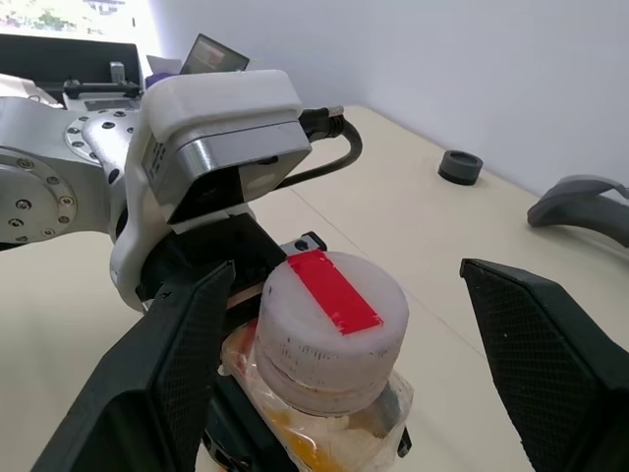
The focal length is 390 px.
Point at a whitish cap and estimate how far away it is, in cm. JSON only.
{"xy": [334, 314], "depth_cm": 9.8}
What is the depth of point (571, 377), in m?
0.063
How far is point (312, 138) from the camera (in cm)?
13.9
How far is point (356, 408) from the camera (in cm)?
10.4
